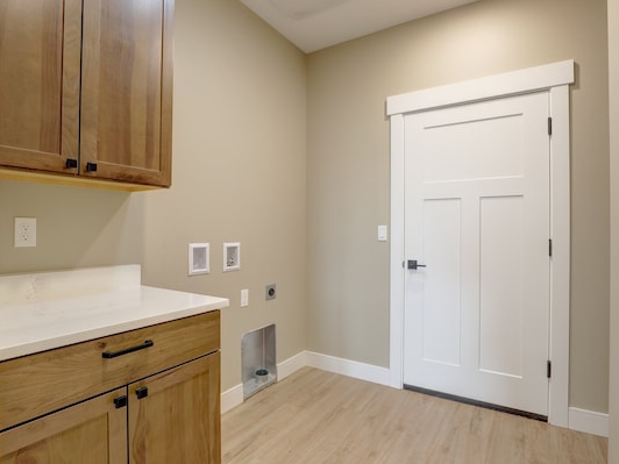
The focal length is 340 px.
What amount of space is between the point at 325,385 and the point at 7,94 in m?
2.45

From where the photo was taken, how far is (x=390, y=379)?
8.47 feet

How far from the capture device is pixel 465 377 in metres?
2.32

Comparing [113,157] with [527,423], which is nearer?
[113,157]

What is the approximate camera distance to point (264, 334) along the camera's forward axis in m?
2.69

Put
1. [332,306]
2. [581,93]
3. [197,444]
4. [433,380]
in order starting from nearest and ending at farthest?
[197,444], [581,93], [433,380], [332,306]

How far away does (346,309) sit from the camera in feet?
9.20

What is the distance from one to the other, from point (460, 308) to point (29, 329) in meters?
2.30

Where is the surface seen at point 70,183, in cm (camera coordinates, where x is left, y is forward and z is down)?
(101, 146, -21)

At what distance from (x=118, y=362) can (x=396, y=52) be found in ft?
8.64

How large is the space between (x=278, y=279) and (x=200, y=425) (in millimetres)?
1436

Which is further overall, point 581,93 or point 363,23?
point 363,23

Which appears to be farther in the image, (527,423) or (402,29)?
(402,29)

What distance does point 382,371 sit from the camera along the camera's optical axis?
263 centimetres

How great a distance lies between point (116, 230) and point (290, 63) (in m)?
1.97

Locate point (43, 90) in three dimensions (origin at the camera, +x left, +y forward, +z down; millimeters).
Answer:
(877, 1144, -469)

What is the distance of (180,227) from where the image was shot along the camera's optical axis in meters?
1.98

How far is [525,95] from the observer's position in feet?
7.02

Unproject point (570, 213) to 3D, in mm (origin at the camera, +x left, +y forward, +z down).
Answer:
(-1560, 2011, -111)

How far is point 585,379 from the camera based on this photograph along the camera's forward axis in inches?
77.8

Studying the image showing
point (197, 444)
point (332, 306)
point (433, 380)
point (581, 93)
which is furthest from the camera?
point (332, 306)

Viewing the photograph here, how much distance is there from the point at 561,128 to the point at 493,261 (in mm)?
891

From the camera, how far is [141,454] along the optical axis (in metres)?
1.15
